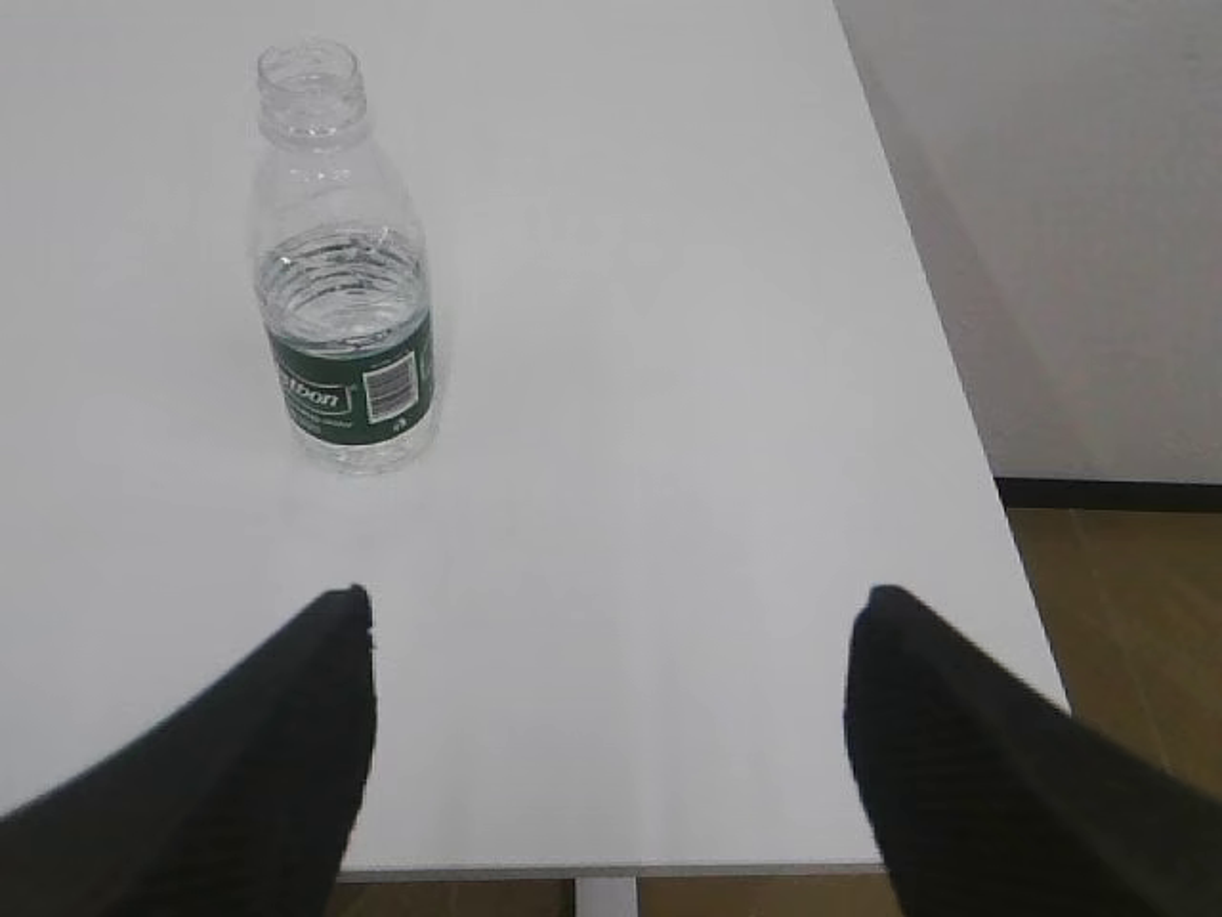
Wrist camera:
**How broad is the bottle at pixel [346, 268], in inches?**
around 2.2 inches

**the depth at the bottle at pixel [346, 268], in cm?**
around 30.9 centimeters

